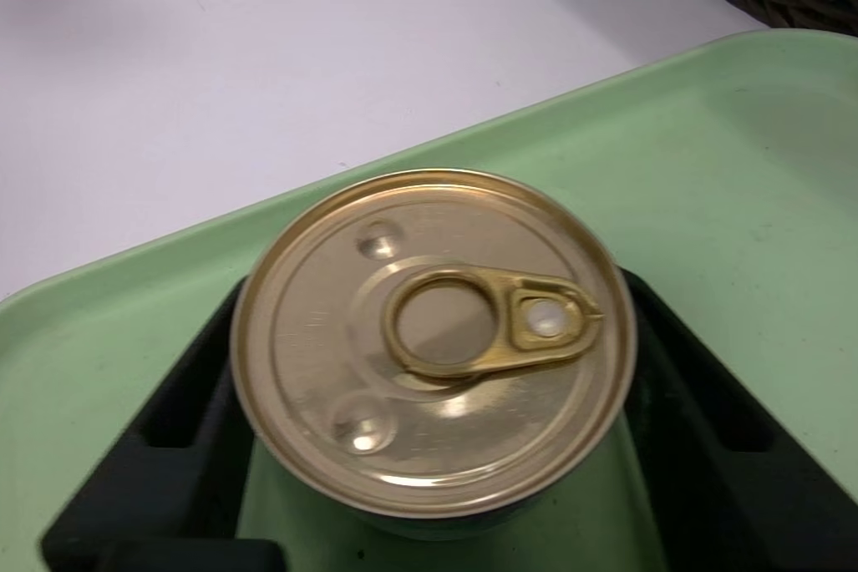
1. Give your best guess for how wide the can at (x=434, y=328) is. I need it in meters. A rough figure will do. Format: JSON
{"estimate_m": 0.06}
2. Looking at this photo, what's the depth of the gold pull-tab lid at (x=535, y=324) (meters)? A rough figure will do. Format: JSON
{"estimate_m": 0.08}
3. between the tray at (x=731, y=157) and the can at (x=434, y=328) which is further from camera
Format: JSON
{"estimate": "tray"}
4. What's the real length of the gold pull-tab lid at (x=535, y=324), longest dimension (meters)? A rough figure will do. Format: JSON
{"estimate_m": 0.03}
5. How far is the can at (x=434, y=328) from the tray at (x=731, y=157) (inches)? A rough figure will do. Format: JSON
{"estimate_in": 5}
